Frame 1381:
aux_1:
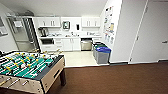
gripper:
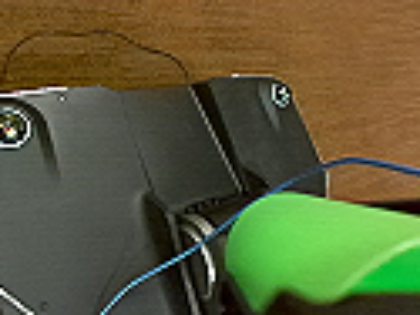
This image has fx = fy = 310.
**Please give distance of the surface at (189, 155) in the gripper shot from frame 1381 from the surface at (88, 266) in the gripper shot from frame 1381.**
26.3 centimetres

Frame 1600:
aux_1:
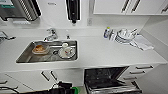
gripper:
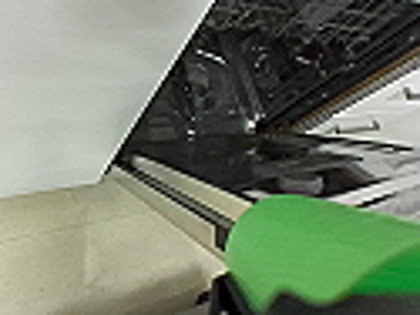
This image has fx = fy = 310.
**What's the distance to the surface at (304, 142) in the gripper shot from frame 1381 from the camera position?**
70.6 centimetres

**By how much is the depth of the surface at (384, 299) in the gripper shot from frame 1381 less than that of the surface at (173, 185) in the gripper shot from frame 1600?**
42.6 centimetres

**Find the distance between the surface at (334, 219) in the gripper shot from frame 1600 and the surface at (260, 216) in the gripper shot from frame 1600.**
3.8 centimetres

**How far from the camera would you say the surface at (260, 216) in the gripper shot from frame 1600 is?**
15.8 centimetres

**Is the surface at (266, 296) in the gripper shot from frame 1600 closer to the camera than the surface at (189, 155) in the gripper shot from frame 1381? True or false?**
true

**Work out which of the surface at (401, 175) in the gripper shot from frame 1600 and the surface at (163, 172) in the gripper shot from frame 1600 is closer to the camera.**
the surface at (401, 175) in the gripper shot from frame 1600

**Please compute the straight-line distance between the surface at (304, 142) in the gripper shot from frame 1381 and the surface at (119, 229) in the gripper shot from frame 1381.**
46.3 centimetres

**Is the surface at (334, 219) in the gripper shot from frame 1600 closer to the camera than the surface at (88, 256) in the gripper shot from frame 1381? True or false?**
true

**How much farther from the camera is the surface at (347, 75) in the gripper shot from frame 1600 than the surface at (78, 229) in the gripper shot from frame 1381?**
45.8 centimetres

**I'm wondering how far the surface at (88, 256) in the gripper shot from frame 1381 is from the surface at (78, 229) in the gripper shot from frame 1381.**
3.9 centimetres

